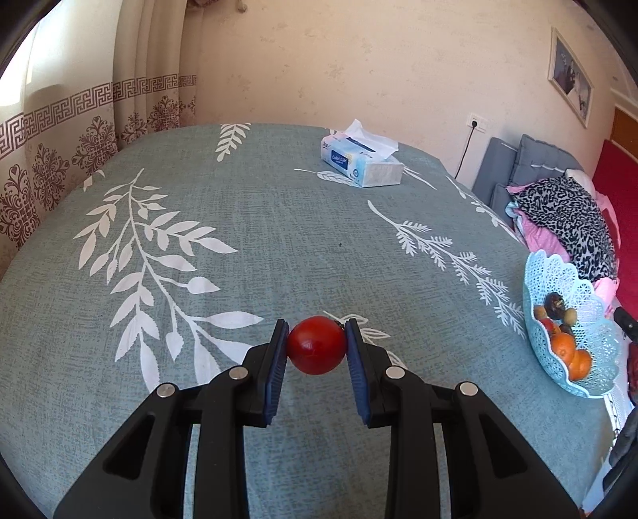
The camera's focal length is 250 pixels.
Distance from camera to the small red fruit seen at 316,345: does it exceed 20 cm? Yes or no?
No.

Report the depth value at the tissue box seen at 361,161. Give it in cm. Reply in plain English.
Roughly 34.1 cm.

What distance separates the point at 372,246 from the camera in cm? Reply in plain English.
About 26.5 cm.

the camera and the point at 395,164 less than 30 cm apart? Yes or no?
No.

